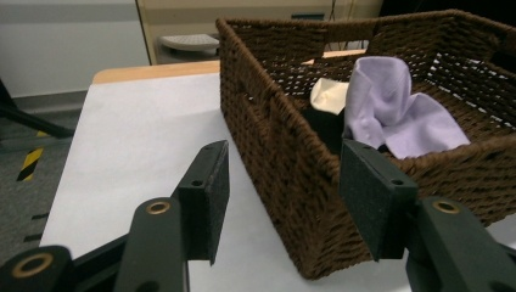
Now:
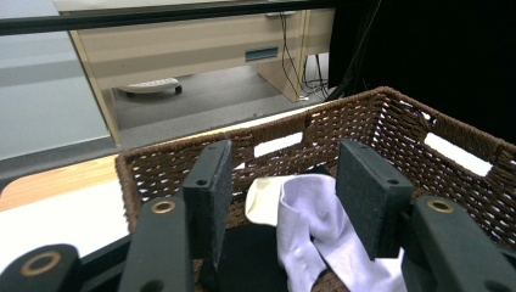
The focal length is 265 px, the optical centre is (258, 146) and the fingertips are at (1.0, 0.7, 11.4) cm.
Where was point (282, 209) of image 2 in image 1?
[356, 77]
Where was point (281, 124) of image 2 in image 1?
[353, 26]
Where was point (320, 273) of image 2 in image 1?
[380, 146]
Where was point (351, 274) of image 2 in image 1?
[407, 154]
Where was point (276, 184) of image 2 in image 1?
[340, 87]
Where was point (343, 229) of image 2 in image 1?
[404, 116]
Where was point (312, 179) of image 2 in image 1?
[383, 62]
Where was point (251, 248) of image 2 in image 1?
[317, 124]
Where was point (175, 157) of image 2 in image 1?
[260, 35]
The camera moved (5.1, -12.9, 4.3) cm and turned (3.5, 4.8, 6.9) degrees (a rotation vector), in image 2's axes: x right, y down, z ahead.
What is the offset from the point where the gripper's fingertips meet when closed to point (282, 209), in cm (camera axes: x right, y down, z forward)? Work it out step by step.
Same point in image 1: (356, 77)
Lens distortion: small
Corrected for the turn = (356, 77) rotated by (-3.5, -4.8, -6.9) degrees = (323, 86)
Shift in y = 86 − 209 = -123 px
Pixels from centre = 86 − 146 = -60 px
Depth = (focal length × move down − pixels from centre × move ahead) ÷ shift = (265 × (-12.9) − (-60) × 4.3) ÷ (-123) = (-3418.5 − (-258)) ÷ (-123) = -3160.5 ÷ (-123) = 25.7 cm
Right of the camera = (x − centre x) × depth ÷ focal length = (282 − 258) × 25.7 ÷ 265 = 2.3 cm
Down from the camera = (y − centre y) × depth ÷ focal length = (209 − 146) × 25.7 ÷ 265 = 6.1 cm
From the fingertips = (right, down, depth) − fingertips = (2.3, 6.1, 25.7) − (1.0, 0.7, 11.4) = (1.3, 5.4, 14.3) cm
Between the fingers? no
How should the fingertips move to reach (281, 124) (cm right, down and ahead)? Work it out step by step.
Same point in image 1: (353, 26)
Lens distortion: small
Corrected for the turn = (353, 26) rotated by (-3.5, -4.8, -6.9) degrees = (313, 39)
Shift in y = 39 − 124 = -85 px
Pixels from centre = 39 − 146 = -107 px
Depth = (focal length × move down − pixels from centre × move ahead) ÷ shift = (265 × (-12.9) − (-107) × 4.3) ÷ (-85) = (-3418.5 − (-460.1)) ÷ (-85) = -2958.4 ÷ (-85) = 34.8 cm
Right of the camera = (x − centre x) × depth ÷ focal length = (281 − 258) × 34.8 ÷ 265 = 3.0 cm
Down from the camera = (y − centre y) × depth ÷ focal length = (124 − 146) × 34.8 ÷ 265 = -2.9 cm
From the fingertips = (right, down, depth) − fingertips = (3.0, -2.9, 34.8) − (1.0, 0.7, 11.4) = (2.0, -3.6, 23.4) cm
Between the fingers? no
